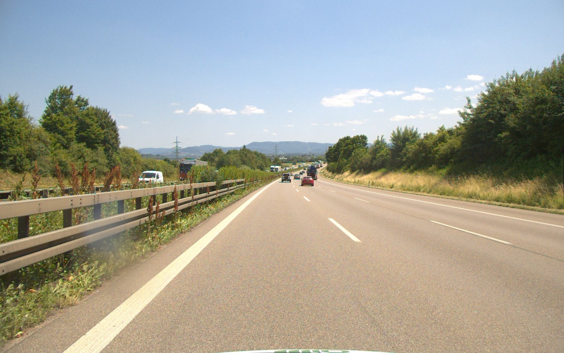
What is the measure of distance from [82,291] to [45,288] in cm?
43

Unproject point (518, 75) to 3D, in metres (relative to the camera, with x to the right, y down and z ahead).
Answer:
(22.23, -8.93, 45.50)

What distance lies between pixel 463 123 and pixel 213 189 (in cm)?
3379

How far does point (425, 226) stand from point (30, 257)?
39.8 ft

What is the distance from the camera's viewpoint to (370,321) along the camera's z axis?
5111 millimetres

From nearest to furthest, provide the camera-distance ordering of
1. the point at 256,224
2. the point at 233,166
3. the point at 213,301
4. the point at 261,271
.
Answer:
the point at 213,301 < the point at 261,271 < the point at 256,224 < the point at 233,166

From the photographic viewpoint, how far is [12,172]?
159 ft

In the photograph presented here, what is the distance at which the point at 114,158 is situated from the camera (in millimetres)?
72993

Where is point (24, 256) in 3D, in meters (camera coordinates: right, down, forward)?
(-3.02, 0.91, 5.48)

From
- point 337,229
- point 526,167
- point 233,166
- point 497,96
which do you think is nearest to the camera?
point 337,229

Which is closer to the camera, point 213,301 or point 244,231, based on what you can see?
point 213,301

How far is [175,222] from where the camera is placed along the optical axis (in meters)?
13.7

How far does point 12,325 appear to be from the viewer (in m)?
4.44

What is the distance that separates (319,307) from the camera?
5602 millimetres

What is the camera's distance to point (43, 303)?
17.6ft

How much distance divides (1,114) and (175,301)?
48.9 meters

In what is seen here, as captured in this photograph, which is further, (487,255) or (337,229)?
(337,229)

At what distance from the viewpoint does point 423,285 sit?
22.5 feet

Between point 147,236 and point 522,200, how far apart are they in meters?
25.9

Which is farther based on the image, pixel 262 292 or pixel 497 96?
pixel 497 96

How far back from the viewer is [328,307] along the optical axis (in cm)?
567

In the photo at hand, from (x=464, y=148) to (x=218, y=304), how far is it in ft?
153

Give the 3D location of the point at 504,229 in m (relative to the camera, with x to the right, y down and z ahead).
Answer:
(6.79, 1.64, 14.78)
